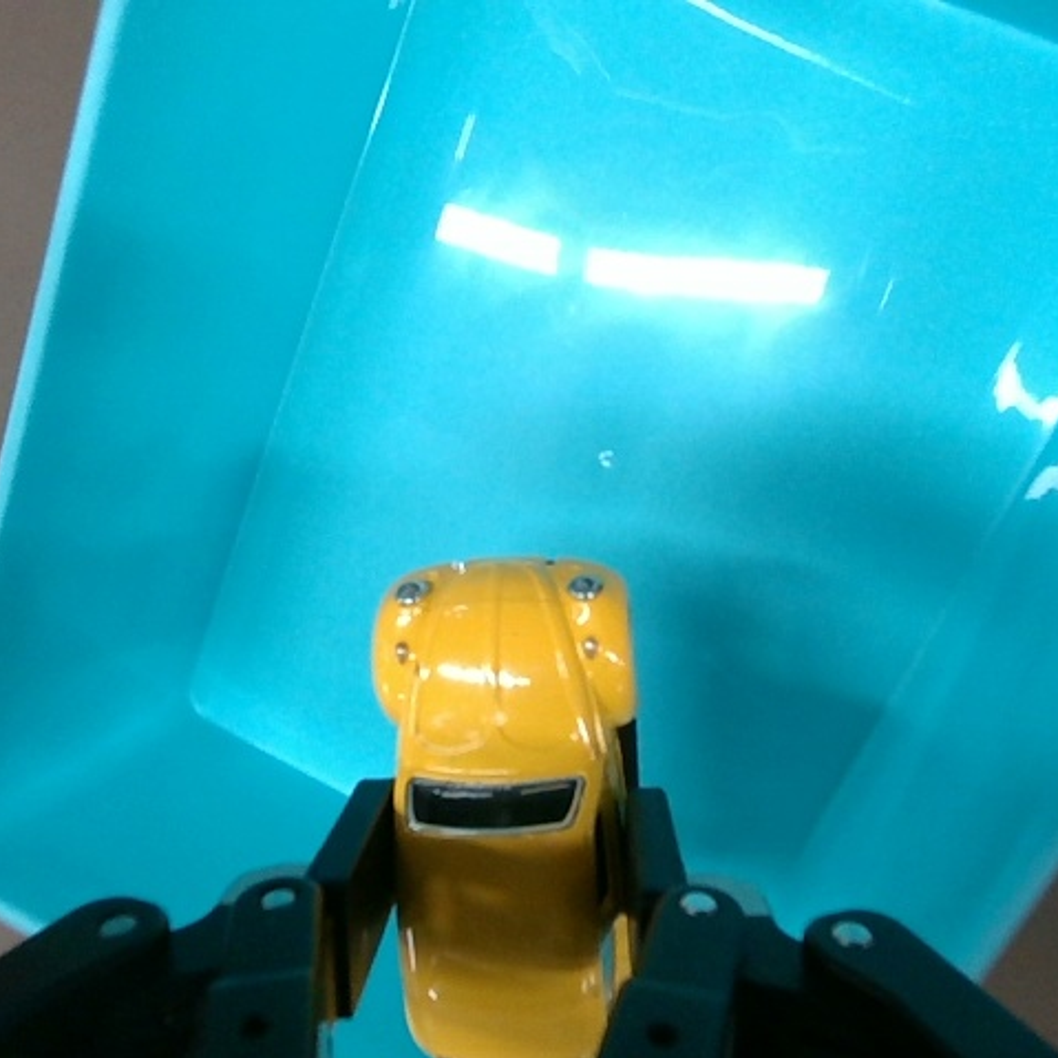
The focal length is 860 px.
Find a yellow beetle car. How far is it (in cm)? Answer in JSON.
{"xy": [506, 765], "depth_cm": 14.3}
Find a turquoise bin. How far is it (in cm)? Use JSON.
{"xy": [60, 643], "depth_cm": 23.3}
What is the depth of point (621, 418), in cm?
26.2
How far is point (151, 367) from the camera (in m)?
0.21
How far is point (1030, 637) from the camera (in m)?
0.21
